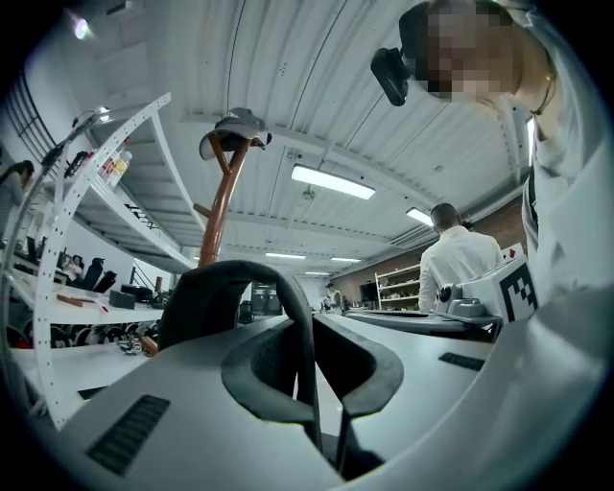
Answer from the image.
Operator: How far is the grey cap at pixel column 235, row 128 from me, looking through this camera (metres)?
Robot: The depth of the grey cap at pixel column 235, row 128 is 0.24 m.
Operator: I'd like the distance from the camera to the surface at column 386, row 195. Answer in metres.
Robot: The camera depth at the surface at column 386, row 195 is 2.44 m.
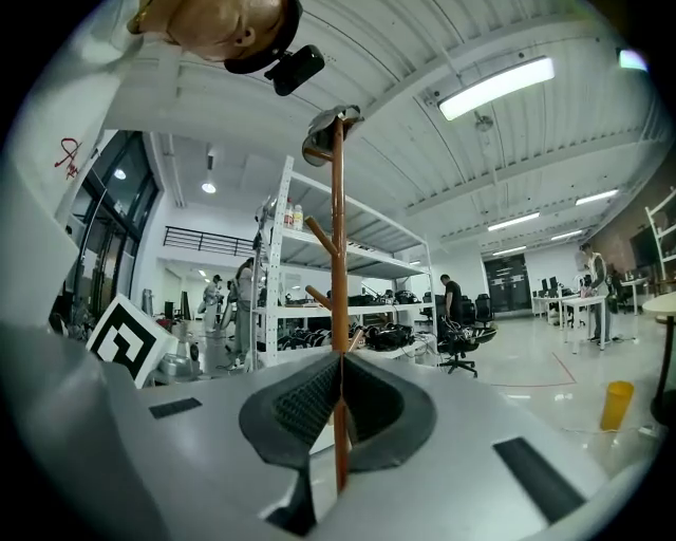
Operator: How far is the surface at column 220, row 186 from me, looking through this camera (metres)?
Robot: The depth of the surface at column 220, row 186 is 4.02 m.
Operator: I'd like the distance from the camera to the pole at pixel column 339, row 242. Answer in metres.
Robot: The camera depth at the pole at pixel column 339, row 242 is 0.31 m.
